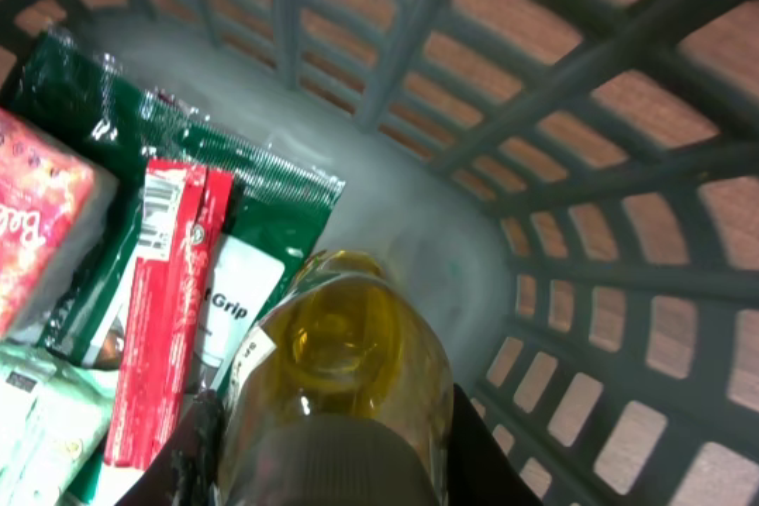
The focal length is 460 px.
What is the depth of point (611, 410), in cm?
13.1
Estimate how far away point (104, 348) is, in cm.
18.9
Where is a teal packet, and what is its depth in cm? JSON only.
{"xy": [113, 119], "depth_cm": 18.8}
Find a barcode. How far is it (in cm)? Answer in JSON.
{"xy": [164, 189], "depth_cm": 17.8}
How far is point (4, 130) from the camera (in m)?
0.158
